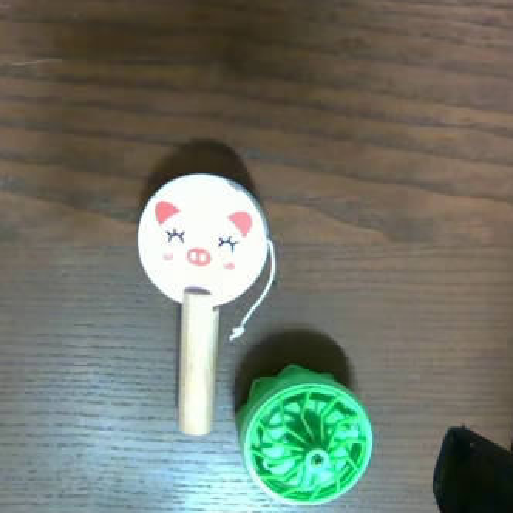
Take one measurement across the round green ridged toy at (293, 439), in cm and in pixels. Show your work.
Real span: about 5.0 cm
Edges: (244, 462), (364, 408)
Span in pixels = sqrt((364 - 244)^2 + (462 - 408)^2) = 132 px
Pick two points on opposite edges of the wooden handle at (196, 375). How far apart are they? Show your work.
Real span: about 5.9 cm
Edges: (194, 435), (201, 291)
Span in pixels = sqrt((201 - 194)^2 + (435 - 291)^2) = 144 px
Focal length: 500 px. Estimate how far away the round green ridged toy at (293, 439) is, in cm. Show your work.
Distance = focal length * real span / span in pixels = 500 * 5.0 / 132 = 18.9 cm
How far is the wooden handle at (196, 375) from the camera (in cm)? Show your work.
Distance = focal length * real span / span in pixels = 500 * 5.9 / 144 = 20.5 cm
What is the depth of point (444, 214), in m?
0.207
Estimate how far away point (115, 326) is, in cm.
21.0
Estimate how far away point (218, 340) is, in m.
0.212
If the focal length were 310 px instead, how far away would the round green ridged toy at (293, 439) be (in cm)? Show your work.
Distance = focal length * real span / span in pixels = 310 * 5.0 / 132 = 11.7 cm
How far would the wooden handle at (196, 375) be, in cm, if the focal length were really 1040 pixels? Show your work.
Distance = focal length * real span / span in pixels = 1040 * 5.9 / 144 = 42.6 cm
